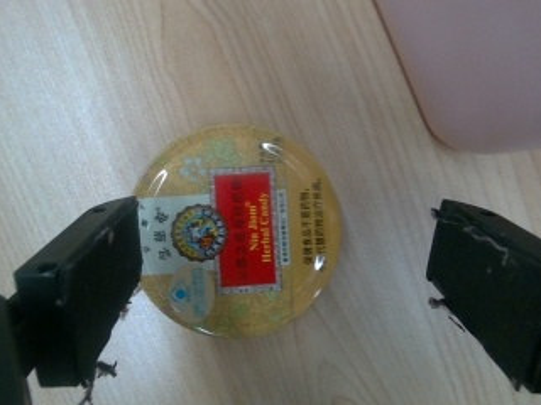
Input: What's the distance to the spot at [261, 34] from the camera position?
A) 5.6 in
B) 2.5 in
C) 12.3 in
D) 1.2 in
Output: A
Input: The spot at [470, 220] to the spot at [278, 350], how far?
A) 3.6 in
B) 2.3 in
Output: A
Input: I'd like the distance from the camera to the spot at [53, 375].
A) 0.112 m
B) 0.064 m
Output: B
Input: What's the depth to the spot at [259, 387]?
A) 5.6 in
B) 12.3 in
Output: A
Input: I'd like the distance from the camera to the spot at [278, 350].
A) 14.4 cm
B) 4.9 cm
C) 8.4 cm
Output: A
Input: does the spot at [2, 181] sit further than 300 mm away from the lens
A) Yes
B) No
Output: B
